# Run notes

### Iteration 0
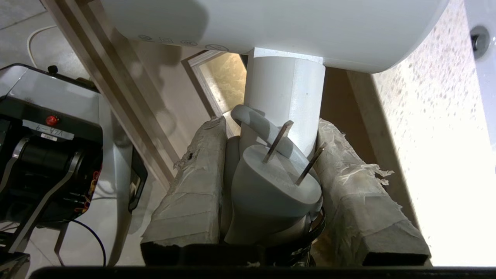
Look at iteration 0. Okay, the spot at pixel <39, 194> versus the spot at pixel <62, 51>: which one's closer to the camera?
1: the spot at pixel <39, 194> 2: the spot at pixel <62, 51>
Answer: 1
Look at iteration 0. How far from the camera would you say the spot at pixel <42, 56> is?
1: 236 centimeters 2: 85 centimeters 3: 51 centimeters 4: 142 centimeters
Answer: 2

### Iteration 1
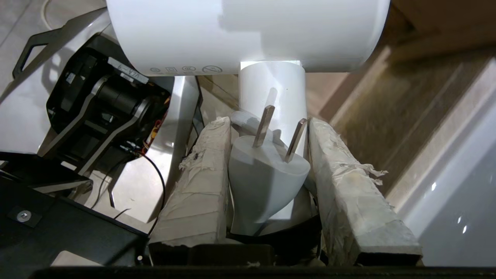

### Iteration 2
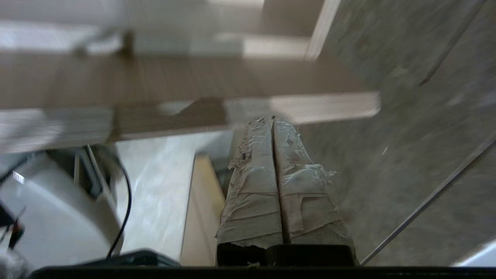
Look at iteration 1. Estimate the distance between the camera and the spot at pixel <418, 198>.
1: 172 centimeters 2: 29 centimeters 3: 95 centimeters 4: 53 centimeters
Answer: 4
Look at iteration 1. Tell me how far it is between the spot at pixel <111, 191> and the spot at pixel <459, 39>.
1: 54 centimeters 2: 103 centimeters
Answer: 2

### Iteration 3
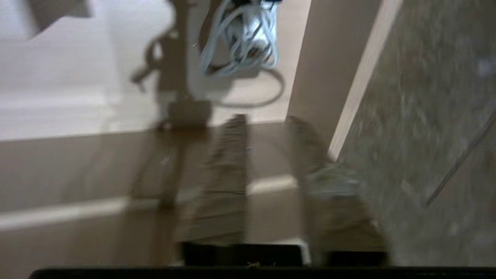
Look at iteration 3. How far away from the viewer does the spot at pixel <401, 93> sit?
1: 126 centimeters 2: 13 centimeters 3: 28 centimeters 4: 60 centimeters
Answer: 3
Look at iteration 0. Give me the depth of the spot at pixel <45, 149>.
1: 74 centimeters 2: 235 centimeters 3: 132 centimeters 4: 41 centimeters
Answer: 1
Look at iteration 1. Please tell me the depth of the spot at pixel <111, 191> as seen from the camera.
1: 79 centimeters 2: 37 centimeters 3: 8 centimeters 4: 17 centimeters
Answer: 1
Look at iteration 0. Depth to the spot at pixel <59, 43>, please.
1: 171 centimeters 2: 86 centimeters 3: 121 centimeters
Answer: 2
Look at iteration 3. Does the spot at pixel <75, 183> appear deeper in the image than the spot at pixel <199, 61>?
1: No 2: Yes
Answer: 1
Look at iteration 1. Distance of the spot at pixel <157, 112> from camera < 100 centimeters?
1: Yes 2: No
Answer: 1
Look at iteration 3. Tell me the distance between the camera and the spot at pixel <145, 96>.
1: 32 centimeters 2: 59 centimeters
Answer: 1
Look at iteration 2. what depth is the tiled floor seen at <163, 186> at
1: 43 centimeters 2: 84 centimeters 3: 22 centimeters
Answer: 2
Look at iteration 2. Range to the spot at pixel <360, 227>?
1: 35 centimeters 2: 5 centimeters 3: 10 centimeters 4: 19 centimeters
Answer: 1
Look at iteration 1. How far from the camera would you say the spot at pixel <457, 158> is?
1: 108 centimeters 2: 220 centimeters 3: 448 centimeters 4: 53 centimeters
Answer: 4
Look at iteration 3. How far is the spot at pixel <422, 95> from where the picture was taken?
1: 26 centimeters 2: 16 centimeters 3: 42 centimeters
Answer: 1
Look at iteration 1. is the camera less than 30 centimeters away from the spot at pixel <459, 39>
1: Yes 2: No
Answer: 2
